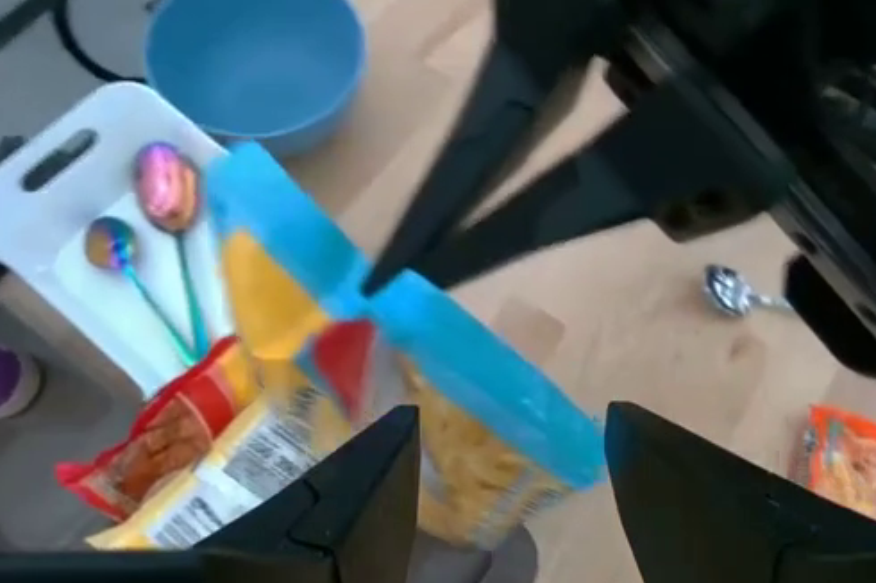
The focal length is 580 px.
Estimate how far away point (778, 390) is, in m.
0.426
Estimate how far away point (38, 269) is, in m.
0.391
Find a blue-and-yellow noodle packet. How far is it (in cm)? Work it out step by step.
Pixel: (512, 442)
Edges: (213, 220), (547, 506)
Size in the image = √((547 − 213)² + (506 − 220)²) = 440 px
Actual size ≈ 9.8 cm
Depth = focal length × actual size ÷ size in the image = 580 × 9.8 ÷ 440 = 12.9 cm
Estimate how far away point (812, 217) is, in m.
0.116
